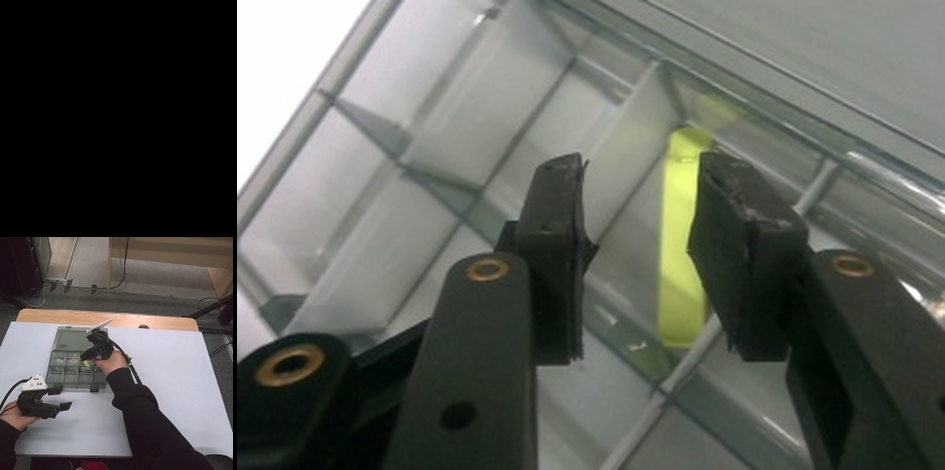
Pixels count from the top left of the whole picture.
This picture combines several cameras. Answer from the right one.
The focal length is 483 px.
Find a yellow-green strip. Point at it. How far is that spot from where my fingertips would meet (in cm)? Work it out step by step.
Where the fingertips would meet: pixel (644, 232), depth ≈ 11.2 cm
Yellow-green strip: pixel (680, 241), depth ≈ 13.8 cm
Ahead = object depth - fingertip depth = 13.8 - 11.2 = 2.6 cm
Right of the fingertips ≈ 1.3 cm
Down from the fingertips ≈ 0.4 cm
Straight-line distance = sqrt(ahead^2 + right^2 + down^2) = sqrt(2.6^2 + 1.3^2 + 0.4^2) = 2.9 cm
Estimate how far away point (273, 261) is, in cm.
17.3
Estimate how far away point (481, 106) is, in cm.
15.2
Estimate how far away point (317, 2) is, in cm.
22.8
